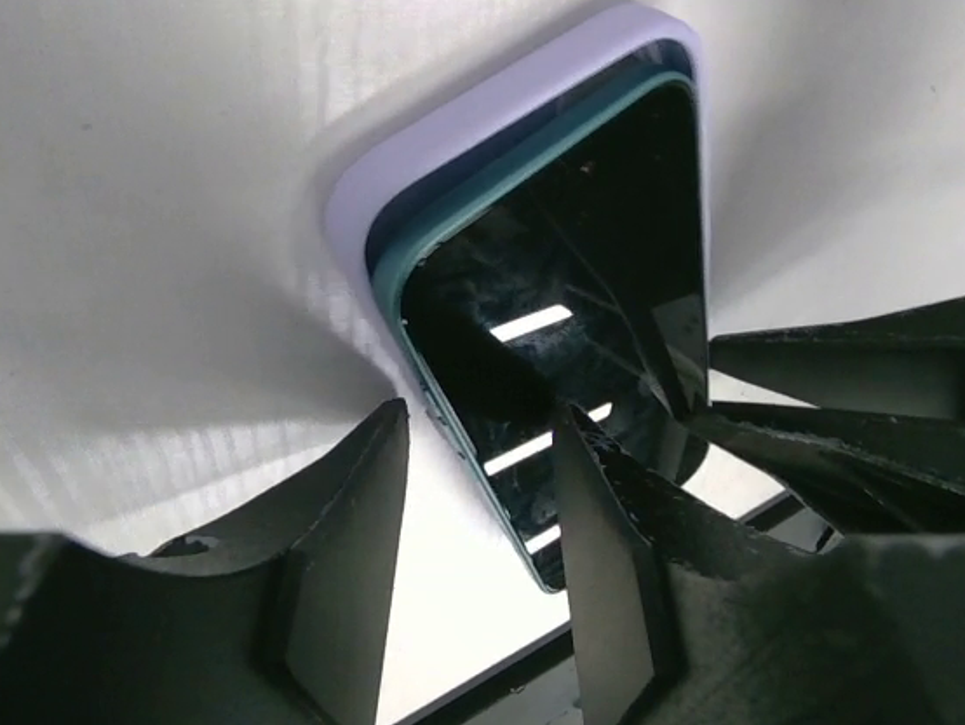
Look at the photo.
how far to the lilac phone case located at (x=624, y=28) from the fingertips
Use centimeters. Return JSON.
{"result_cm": 8.3}

